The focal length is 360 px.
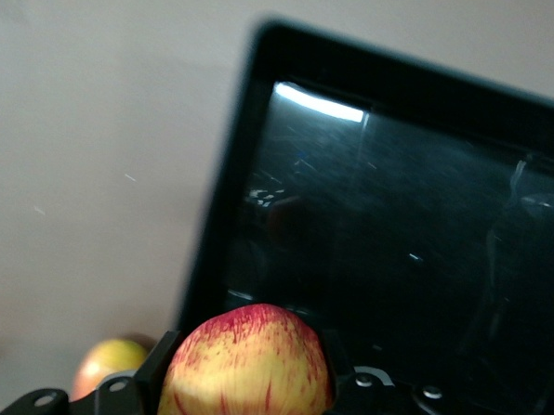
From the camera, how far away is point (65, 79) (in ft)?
0.96

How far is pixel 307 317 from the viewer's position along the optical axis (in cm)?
31.6

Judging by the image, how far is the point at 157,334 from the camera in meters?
0.33

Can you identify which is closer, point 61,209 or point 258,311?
point 258,311

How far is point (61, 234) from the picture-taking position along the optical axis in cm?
31.7

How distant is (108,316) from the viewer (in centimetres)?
32.8

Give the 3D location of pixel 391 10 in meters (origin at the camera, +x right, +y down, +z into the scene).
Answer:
(0.086, -0.148, 0.269)

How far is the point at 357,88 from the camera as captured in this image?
0.27 metres

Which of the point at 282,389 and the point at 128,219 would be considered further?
the point at 128,219

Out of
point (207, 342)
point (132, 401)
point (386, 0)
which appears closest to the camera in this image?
point (132, 401)

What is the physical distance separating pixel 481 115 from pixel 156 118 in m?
0.24

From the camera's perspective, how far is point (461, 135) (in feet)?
0.92

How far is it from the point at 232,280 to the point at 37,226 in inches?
7.12

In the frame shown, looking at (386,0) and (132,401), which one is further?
(386,0)

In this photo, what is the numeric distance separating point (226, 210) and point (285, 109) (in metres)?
0.09

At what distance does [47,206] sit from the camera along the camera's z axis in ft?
1.03

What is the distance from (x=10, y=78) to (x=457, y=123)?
0.36 metres

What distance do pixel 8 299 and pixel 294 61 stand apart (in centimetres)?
33.3

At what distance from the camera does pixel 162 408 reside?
4.46 inches

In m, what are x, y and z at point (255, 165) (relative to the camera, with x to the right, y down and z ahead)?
(-0.018, -0.034, 0.295)

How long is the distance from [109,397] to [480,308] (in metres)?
0.30

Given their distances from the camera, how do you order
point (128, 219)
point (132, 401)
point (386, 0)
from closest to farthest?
point (132, 401)
point (386, 0)
point (128, 219)

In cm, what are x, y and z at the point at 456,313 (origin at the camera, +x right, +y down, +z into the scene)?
(15.4, 9.1, 30.6)
